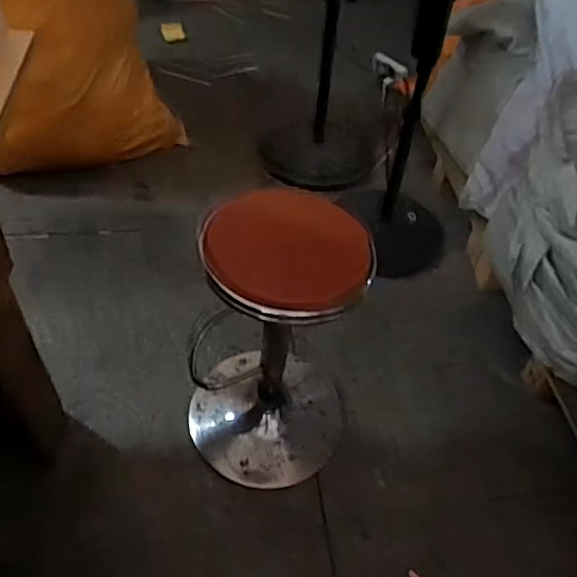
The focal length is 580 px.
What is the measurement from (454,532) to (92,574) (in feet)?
2.509

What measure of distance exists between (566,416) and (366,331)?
1.851 ft

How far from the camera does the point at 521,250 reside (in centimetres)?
143.7

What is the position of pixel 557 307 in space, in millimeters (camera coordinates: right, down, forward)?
(618, 45, 1322)

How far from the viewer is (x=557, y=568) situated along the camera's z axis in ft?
3.730

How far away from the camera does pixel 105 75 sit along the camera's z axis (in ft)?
5.878

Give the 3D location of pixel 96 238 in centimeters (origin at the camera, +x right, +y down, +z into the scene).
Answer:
(-51.5, -13.3, 153.9)

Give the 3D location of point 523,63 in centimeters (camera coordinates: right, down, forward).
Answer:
(75.1, -71.8, 184.0)

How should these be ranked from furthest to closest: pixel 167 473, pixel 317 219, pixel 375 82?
1. pixel 375 82
2. pixel 167 473
3. pixel 317 219

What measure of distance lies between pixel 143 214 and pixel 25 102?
1.630ft

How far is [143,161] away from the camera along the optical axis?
2.122 meters

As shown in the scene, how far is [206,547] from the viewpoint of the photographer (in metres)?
1.190

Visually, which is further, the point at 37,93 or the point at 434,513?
the point at 37,93

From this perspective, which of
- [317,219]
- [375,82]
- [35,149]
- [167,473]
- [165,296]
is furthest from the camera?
[375,82]

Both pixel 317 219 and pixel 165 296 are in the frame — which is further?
pixel 165 296

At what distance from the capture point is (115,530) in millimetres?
1196

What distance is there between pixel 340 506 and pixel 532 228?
2.653 ft

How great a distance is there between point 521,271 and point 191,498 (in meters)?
0.953

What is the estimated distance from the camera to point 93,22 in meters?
1.719

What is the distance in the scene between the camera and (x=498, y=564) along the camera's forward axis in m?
1.168

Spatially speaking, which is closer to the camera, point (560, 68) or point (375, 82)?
point (560, 68)

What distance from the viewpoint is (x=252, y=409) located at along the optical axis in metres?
1.350

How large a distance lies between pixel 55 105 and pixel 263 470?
1.266 m
